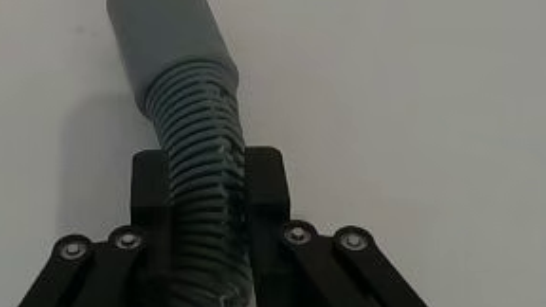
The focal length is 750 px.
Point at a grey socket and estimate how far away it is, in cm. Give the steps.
Location: (156, 18)
Edge pixels: (119, 45), (212, 14)
Size in pixels = sqrt((212 - 119)^2 + (45 - 14)^2) = 98 px
Real size: about 2.5 cm
Distance from the camera = focal length * real size / size in pixels = 750 * 2.5 / 98 = 19.1 cm
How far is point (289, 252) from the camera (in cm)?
14.9
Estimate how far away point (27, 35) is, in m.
0.21
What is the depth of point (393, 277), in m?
0.14
